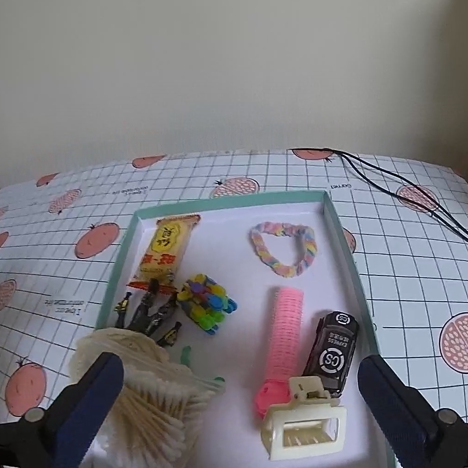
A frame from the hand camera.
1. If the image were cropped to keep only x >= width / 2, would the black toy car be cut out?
no
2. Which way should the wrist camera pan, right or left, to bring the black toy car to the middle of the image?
right
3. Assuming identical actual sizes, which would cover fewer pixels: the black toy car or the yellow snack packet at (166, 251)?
the yellow snack packet
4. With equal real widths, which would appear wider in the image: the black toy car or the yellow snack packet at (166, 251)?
the black toy car
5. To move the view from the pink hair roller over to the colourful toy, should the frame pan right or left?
left
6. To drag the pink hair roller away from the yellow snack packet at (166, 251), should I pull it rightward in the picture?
yes
